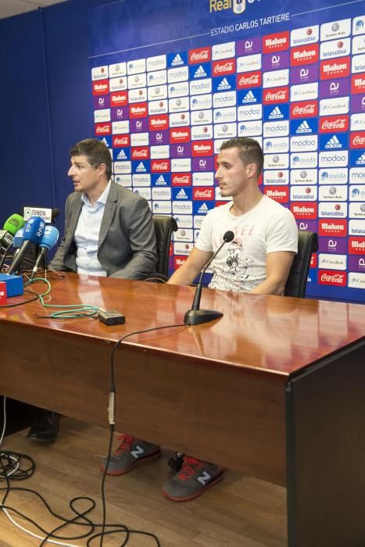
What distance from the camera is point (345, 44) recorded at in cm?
317

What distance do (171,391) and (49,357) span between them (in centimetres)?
47

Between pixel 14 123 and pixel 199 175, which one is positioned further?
pixel 14 123

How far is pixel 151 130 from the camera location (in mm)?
4234

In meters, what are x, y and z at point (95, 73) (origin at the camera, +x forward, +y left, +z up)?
(4.49, 0.67, 1.56)

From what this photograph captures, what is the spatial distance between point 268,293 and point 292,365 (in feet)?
3.46

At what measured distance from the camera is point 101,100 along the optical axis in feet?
14.8

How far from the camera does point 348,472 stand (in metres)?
1.32

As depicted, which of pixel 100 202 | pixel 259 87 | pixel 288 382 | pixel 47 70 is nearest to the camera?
pixel 288 382

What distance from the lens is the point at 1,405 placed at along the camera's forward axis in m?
2.45

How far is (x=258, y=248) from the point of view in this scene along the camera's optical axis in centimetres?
243

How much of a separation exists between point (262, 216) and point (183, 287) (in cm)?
60

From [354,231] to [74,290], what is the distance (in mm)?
1866

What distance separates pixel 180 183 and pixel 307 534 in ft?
10.4

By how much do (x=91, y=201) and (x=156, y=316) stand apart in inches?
59.6

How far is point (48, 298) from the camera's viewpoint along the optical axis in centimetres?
195

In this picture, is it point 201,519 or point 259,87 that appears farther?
point 259,87

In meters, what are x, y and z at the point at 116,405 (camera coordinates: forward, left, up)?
(1.52, 0.17, -0.35)

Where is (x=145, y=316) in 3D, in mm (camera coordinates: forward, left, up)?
(1634, 104, -120)

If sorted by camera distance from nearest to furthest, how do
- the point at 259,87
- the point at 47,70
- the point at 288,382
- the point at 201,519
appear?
the point at 288,382
the point at 201,519
the point at 259,87
the point at 47,70

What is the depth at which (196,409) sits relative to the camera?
1.34 meters

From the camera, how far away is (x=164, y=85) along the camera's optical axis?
409 centimetres
